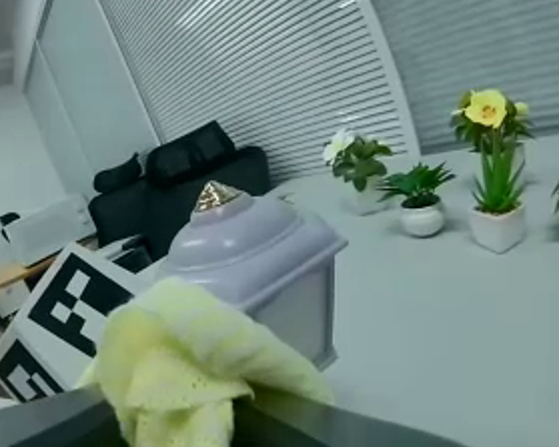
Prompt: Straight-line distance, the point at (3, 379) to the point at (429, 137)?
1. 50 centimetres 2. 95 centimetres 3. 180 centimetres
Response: 2

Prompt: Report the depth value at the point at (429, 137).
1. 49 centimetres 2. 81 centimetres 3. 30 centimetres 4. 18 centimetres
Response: 2

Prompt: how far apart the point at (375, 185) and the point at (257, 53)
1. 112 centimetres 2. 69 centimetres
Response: 2

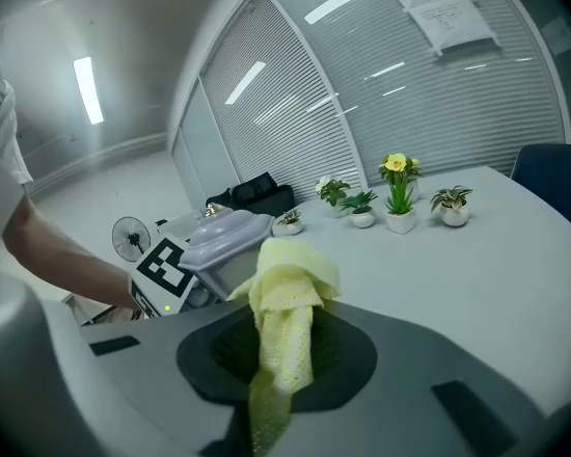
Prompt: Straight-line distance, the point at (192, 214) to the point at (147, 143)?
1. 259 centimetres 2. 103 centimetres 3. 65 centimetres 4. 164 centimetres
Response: 1

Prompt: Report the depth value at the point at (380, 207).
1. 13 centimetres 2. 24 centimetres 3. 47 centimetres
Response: 3

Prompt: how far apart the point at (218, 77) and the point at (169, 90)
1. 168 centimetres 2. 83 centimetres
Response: 1

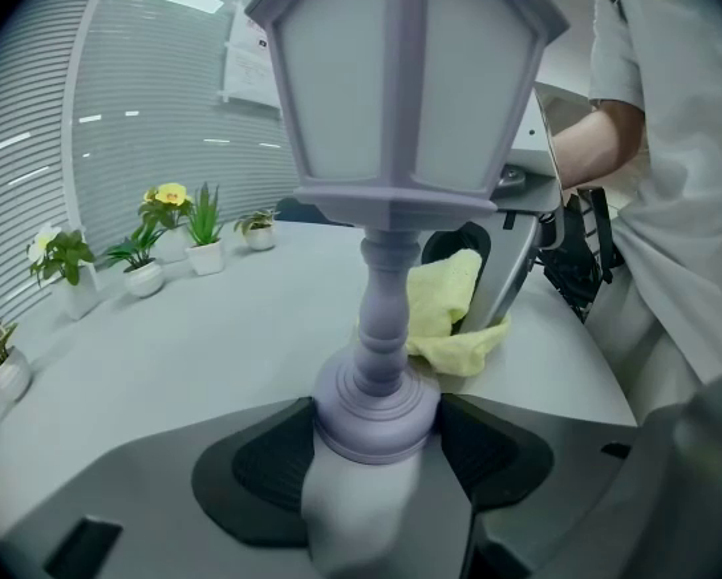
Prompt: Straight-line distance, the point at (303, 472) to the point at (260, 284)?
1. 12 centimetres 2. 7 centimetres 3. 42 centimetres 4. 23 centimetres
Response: 4

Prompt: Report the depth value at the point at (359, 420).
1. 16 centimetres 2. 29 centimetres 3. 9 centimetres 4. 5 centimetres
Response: 3

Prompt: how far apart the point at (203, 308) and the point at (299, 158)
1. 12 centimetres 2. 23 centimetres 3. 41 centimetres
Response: 2

